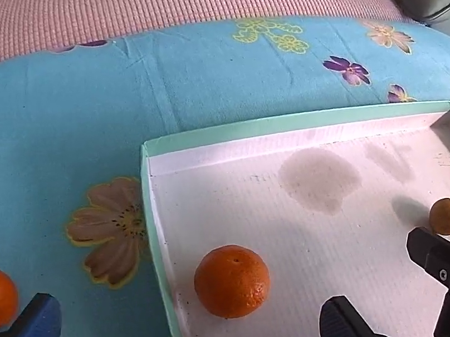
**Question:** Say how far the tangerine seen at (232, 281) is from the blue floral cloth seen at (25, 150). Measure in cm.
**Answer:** 17.5 centimetres

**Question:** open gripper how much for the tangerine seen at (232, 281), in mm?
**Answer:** 34 millimetres

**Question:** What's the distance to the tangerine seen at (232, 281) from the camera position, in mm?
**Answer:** 149 millimetres

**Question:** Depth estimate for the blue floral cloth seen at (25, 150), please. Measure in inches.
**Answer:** 9.0 inches

